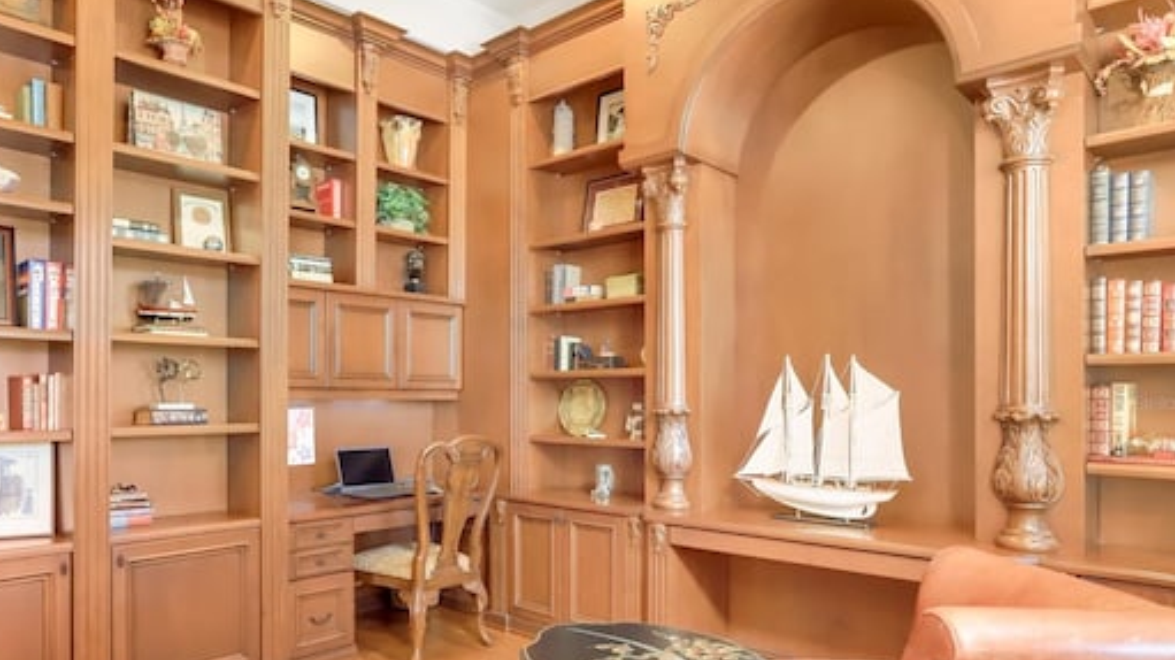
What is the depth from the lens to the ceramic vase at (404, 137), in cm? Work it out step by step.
Edges: (401, 114), (401, 168)
True span parallel to the image plane ≈ 31.1 cm
Apparent span = 168 - 114 = 54 px
Focal length ≈ 770 px
Depth = focal length · true span / apparent span = 770 · 31.1 / 54 = 443.5 cm
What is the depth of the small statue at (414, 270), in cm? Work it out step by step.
Edges: (414, 247), (414, 293)
True span parallel to the image plane ≈ 27.5 cm
Apparent span = 293 - 247 = 46 px
Depth = focal length · true span / apparent span = 770 · 27.5 / 46 = 460.3 cm
